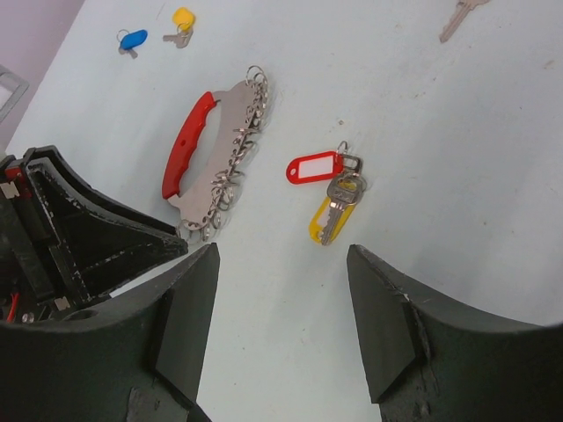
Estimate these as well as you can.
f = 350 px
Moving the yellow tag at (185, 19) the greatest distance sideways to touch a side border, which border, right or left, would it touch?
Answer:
right
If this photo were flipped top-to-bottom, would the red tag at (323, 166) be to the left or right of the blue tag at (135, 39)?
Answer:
right
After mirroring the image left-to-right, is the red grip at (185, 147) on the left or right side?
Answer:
right
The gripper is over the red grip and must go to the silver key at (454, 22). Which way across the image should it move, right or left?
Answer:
right
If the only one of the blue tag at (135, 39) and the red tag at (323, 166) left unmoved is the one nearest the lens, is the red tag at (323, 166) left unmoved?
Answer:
yes
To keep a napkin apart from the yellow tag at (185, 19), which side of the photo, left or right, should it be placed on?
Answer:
right
